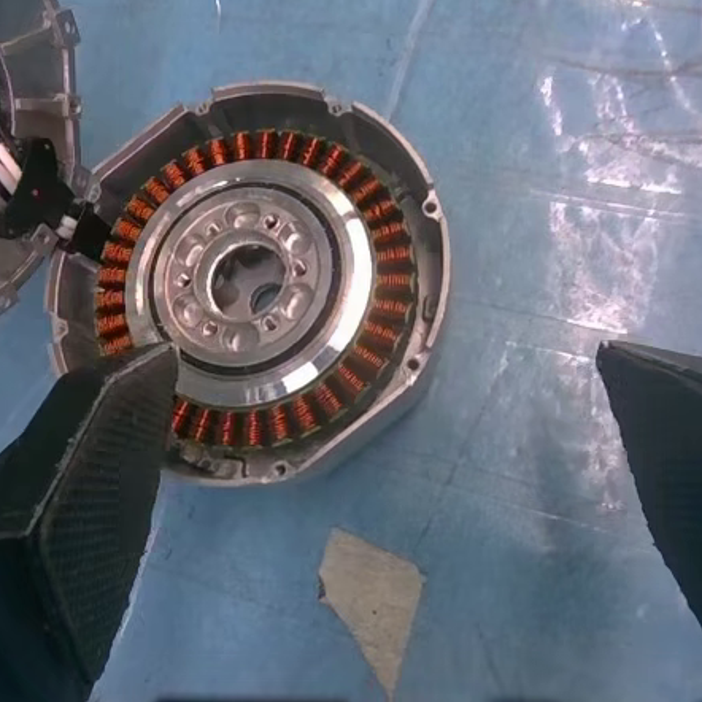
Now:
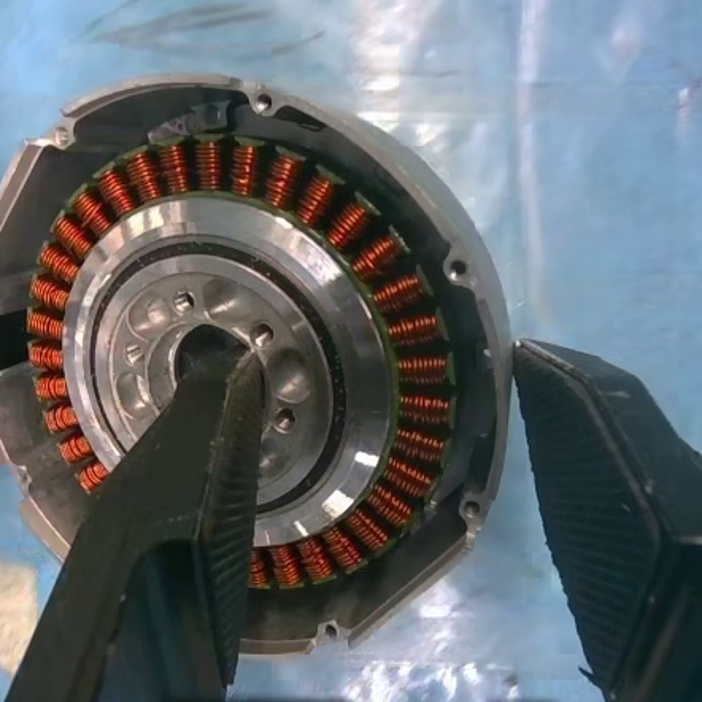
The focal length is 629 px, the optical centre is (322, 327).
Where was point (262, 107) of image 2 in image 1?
moved
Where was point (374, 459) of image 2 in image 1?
out of view
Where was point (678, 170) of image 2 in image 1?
out of view
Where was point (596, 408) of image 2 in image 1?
on the gripper
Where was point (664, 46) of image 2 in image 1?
out of view
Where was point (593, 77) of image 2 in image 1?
out of view
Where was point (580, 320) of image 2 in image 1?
out of view
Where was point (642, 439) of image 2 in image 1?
on the gripper
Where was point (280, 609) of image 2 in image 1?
out of view
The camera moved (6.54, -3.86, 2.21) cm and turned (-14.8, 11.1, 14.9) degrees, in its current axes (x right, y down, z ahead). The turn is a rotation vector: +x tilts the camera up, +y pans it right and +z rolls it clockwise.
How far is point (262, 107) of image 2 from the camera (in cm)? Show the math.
In image 1: it moved, so can't triangulate
Estimated depth ≈ 9.6 cm
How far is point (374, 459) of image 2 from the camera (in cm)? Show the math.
In image 1: out of view, so can't triangulate
Estimated depth ≈ 10.2 cm
